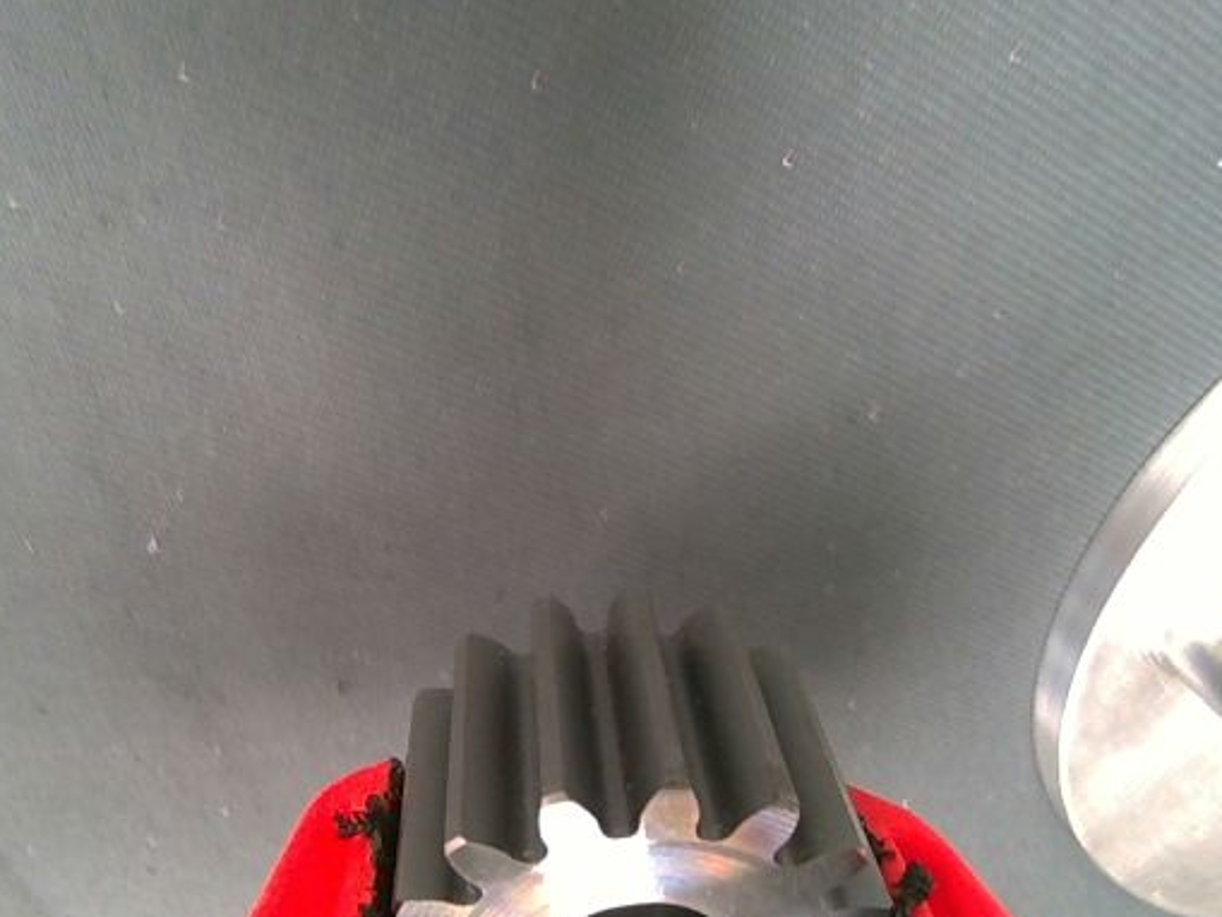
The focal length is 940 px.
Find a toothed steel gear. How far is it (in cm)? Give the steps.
Location: (637, 879)
Edge pixels: (402, 837), (868, 847)
Apparent size = √((868 − 402)² + (847 − 837)²) = 466 px
True size ≈ 3.8 cm
Distance from the camera = focal length × true size ÷ apparent size = 940 × 3.8 ÷ 466 = 7.7 cm
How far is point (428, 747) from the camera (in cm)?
8.7
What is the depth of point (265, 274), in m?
0.099
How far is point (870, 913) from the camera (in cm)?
7.6
